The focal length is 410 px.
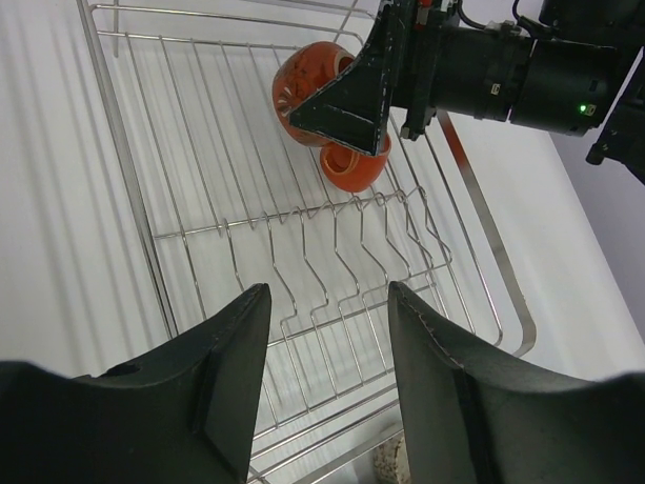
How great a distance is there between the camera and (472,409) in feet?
0.20

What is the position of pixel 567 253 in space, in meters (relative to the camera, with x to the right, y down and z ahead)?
(0.387, 0.018, 0.641)

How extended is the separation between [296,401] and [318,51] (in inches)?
11.50

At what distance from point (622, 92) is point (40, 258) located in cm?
40.7

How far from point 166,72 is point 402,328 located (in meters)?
0.38

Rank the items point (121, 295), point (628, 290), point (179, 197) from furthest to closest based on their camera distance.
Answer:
point (628, 290), point (179, 197), point (121, 295)

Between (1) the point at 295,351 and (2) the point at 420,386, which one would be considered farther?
(1) the point at 295,351

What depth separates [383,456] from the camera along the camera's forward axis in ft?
1.23

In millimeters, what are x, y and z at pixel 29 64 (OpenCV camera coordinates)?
(-245, -148, 342)

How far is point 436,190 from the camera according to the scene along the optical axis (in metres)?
0.53

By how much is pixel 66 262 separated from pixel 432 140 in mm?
454

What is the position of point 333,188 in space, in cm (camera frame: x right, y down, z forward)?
(1.2, -5.8, 44.7)

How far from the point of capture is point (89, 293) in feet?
1.02

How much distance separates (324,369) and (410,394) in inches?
11.13

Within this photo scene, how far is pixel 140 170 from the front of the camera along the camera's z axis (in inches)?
14.16

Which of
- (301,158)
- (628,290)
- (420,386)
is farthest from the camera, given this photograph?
(628,290)

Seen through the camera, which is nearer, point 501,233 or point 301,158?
point 301,158

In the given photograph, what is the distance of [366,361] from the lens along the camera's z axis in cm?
40.7

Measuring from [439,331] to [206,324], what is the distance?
5.7 cm

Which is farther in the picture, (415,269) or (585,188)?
(585,188)

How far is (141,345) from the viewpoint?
317 mm

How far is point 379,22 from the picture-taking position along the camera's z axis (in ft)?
0.80

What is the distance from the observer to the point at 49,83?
34.5 centimetres
